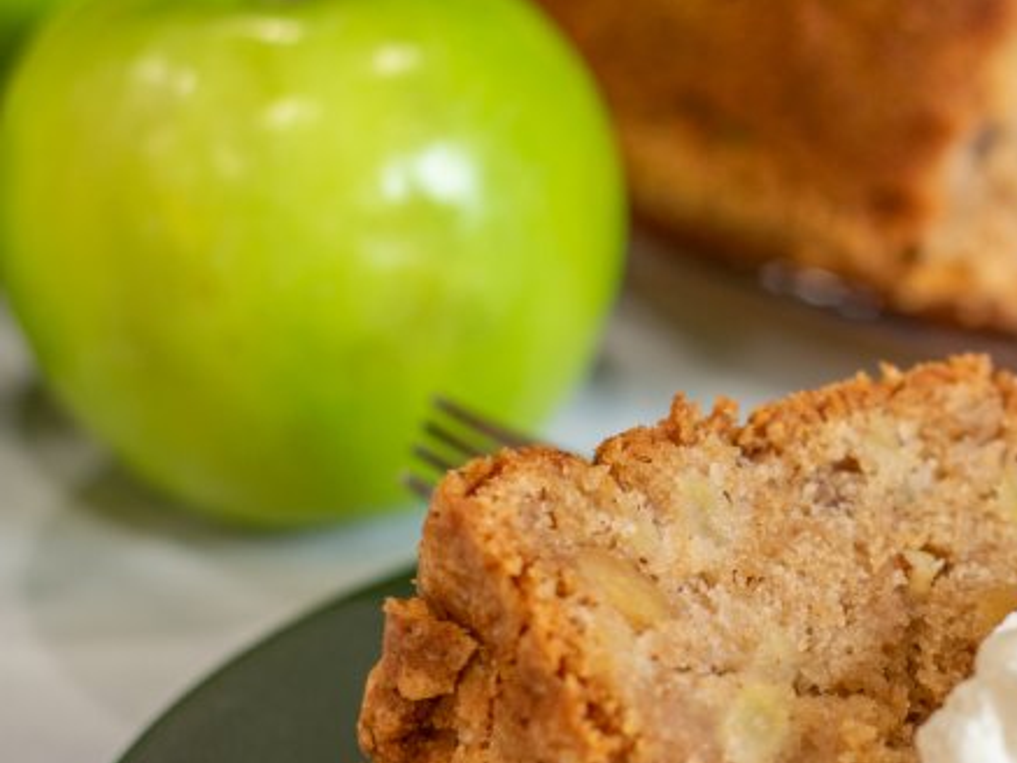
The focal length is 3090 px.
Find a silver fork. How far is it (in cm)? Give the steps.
Pixel: (457, 443)
Opposite edges: (406, 475), (522, 431)
Size in the image = sqrt((522 - 406)^2 + (475 - 431)^2) = 124 px
True size ≈ 1.6 cm
Depth = focal length * true size / size in the image = 3090 * 1.6 / 124 = 39.9 cm
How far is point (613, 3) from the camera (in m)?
0.52
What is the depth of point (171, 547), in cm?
44.6
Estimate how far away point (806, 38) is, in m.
0.48
